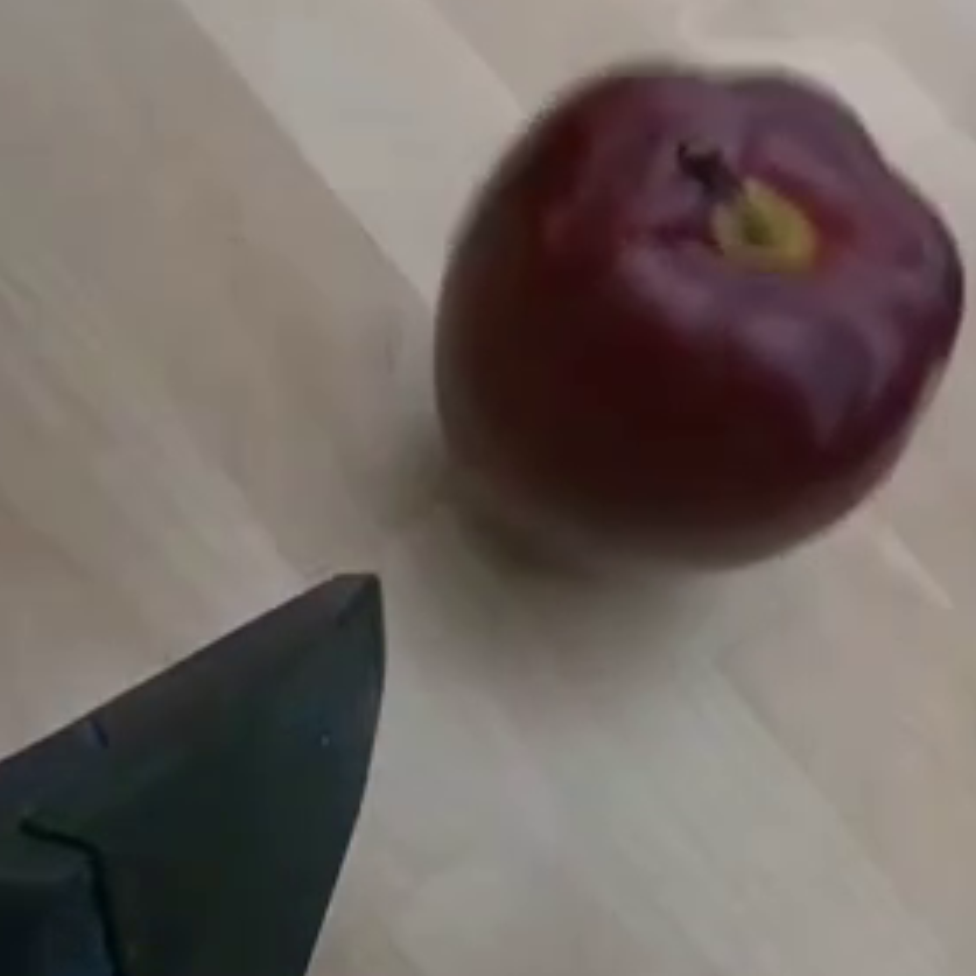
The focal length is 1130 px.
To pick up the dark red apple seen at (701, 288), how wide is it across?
66mm.
